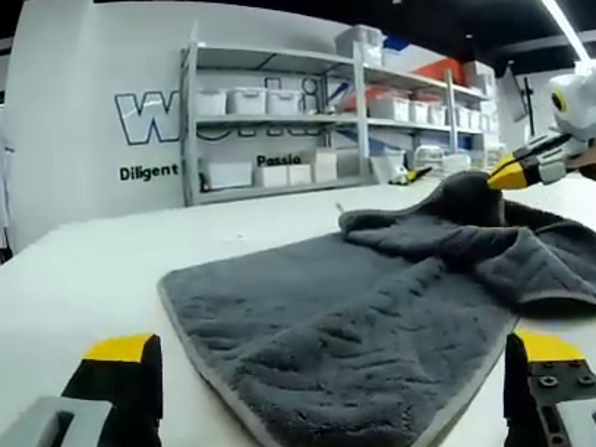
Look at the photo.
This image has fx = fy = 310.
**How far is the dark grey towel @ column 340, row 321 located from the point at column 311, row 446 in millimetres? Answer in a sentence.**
That's roughly 95 millimeters.

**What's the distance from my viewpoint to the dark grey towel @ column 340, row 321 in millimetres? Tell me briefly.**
190 millimeters.

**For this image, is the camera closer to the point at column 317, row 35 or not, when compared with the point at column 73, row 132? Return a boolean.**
False

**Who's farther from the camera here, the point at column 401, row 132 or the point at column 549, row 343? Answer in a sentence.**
The farther one is the point at column 401, row 132.

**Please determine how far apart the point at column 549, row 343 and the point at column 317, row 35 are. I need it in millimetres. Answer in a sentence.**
The distance is about 3675 millimeters.

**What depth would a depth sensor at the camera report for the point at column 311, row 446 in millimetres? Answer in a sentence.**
It's about 103 millimeters away.

